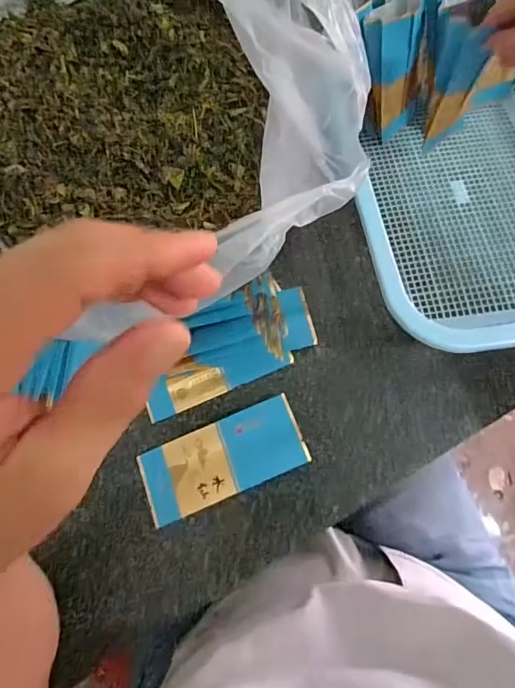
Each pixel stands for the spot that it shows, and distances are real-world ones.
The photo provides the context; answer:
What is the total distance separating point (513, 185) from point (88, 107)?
403 mm

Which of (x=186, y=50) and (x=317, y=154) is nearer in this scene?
(x=317, y=154)

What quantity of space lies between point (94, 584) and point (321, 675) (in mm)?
169

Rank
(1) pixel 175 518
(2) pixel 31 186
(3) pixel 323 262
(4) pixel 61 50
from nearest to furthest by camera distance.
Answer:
1. (2) pixel 31 186
2. (4) pixel 61 50
3. (1) pixel 175 518
4. (3) pixel 323 262

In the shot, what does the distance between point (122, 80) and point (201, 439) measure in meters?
0.291

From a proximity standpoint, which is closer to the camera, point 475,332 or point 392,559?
point 475,332

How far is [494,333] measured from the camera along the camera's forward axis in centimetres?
31.8

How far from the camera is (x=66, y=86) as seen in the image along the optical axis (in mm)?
286

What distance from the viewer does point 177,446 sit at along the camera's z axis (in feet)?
1.246

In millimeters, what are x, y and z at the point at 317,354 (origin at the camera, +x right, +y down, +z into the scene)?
(51, 4, 399)

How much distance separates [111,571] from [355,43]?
16.92 inches

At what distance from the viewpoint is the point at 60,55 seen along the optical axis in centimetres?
29.0

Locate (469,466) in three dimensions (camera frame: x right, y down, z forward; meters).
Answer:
(0.489, 0.266, 1.114)

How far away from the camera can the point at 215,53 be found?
314 mm

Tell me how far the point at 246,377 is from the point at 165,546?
5.46 inches

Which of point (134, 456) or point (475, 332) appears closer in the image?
point (475, 332)

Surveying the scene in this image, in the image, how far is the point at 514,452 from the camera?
110.1 cm

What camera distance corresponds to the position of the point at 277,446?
368 millimetres

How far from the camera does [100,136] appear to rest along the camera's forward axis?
0.274m

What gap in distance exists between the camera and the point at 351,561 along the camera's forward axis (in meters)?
0.413

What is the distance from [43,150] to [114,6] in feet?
0.512

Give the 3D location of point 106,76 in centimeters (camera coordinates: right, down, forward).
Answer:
(-11.7, -20.7, 30.6)

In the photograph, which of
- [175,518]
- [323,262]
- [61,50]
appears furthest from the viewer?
[323,262]
